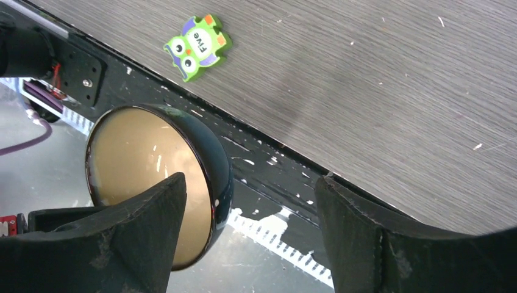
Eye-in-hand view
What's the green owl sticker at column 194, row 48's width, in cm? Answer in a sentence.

Measured across, the green owl sticker at column 194, row 48 comes to 6.4 cm.

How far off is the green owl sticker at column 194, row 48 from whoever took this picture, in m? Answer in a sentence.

The range from the camera to the green owl sticker at column 194, row 48 is 0.290 m.

